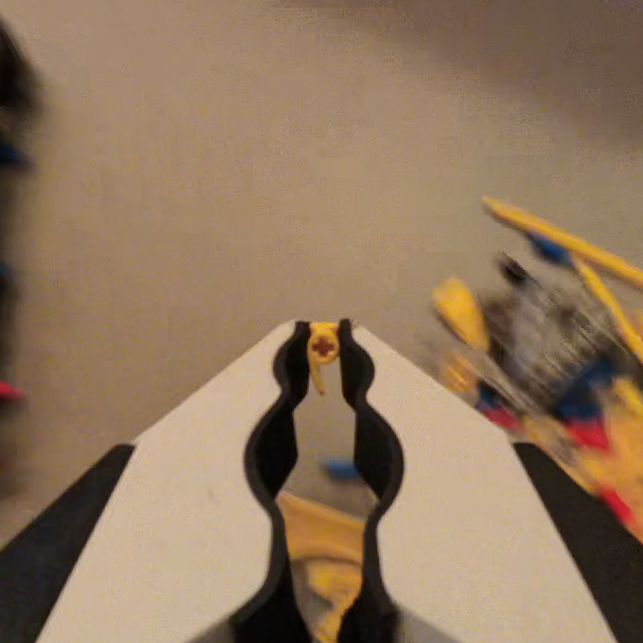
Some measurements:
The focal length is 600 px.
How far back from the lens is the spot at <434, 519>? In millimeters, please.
Roughly 79 mm.
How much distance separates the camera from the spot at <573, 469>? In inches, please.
Its depth is about 7.2 in.
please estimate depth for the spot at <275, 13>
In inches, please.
Roughly 10.6 in from the viewpoint.
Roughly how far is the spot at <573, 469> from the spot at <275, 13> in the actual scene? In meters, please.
About 0.218 m, straight-line.
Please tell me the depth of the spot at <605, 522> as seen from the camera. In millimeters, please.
Its depth is about 78 mm.
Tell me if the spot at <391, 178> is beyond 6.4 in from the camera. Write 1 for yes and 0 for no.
1
